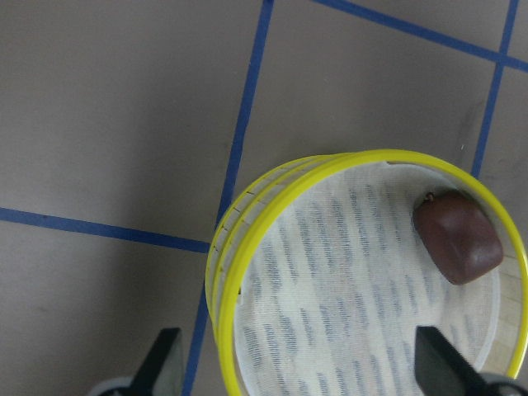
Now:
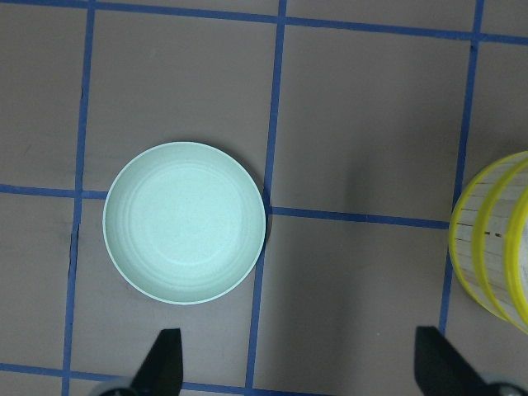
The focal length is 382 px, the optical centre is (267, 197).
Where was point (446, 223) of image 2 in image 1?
[207, 245]
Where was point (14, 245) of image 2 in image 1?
out of view
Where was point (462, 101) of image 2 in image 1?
[245, 72]
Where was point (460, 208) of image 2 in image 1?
[222, 225]
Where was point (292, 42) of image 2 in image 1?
out of view
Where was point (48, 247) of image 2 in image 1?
out of view
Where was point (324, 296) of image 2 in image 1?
[7, 343]
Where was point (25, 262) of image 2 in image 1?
out of view
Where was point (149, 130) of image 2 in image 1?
out of view
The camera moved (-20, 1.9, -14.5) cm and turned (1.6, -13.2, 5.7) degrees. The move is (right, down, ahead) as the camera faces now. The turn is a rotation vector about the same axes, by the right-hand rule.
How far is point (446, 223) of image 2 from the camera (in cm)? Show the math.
Same point in image 1: (207, 245)
Lens distortion: small
With the camera's turn undone = (207, 245) rotated by (-1.6, 13.2, -5.7) degrees = (301, 257)
Disparity in x = 301 - 446 = -145 px
Pixels from centre = 301 - 267 = 34 px
Depth = (focal length × move right - pixels from centre × move ahead) / disparity = (382 × (-20) - 34 × (-14.5)) / (-145) = (-7640 - (-493)) / (-145) = -7147 / (-145) = 49.3 cm
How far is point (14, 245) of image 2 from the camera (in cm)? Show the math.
Same point in image 1: out of view, so can't triangulate
Depth ≈ 49.9 cm
